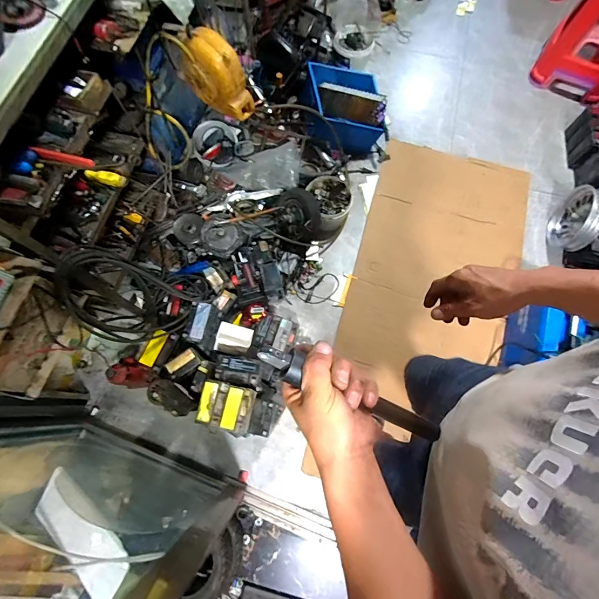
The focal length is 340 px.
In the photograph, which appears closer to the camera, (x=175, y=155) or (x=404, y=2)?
(x=175, y=155)

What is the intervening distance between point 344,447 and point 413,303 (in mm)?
1219

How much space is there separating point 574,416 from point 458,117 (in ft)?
6.250

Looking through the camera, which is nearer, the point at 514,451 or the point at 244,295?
the point at 514,451

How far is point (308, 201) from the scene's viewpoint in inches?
56.78

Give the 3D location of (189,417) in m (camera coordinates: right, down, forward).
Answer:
(-0.425, 0.456, 1.293)

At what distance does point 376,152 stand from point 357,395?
158.3 centimetres

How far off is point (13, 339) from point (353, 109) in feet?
5.021

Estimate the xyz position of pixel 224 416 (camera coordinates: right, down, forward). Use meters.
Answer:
(-0.222, 0.349, 0.999)

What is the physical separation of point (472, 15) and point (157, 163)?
2.078 meters

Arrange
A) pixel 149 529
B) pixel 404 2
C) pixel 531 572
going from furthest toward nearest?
pixel 404 2
pixel 149 529
pixel 531 572

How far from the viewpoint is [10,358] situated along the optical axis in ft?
2.423

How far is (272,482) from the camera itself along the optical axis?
1.250 m

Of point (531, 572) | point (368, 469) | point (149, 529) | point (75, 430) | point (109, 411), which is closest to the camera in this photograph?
point (531, 572)

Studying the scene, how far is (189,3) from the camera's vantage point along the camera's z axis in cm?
96.3

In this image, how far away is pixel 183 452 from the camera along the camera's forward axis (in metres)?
1.265

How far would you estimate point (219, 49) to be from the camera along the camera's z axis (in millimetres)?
1139

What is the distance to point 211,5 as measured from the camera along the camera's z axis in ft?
4.200

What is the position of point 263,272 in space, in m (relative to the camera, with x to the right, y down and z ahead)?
(-0.149, -0.113, 1.391)

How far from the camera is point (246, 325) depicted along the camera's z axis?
1.312m

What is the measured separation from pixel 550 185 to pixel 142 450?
2.133m

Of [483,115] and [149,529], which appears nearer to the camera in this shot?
[149,529]

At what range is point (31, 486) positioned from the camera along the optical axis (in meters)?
1.010
